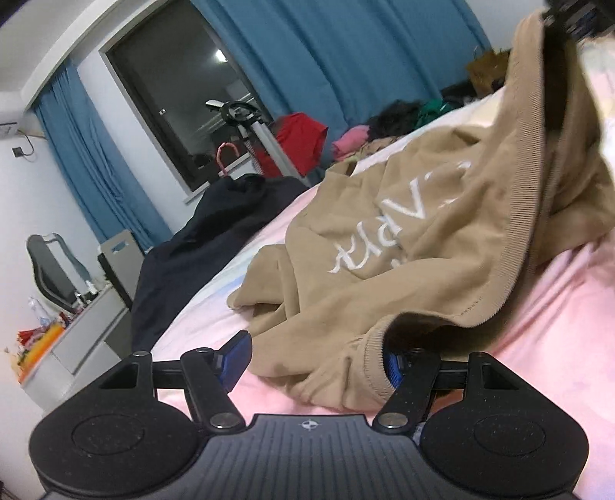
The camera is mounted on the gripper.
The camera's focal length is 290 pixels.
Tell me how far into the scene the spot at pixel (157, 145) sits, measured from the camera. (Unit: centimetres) 156.3 cm
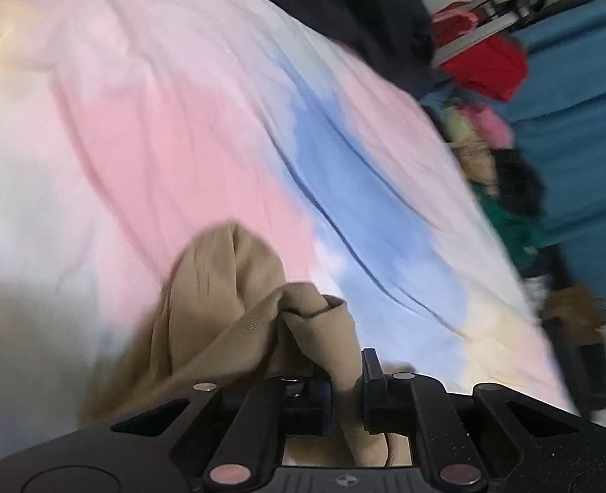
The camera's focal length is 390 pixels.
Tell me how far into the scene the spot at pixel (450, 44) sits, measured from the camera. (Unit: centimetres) 99.9 cm
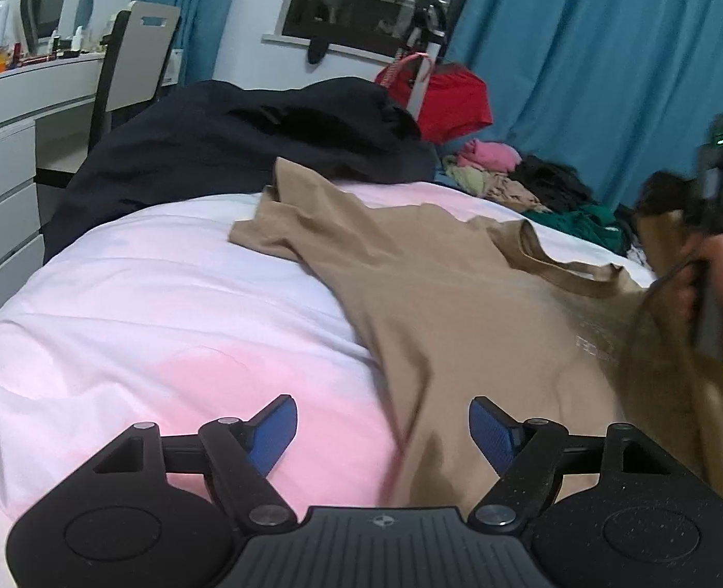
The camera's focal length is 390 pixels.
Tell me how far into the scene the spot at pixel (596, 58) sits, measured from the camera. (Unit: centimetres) 117.9 cm
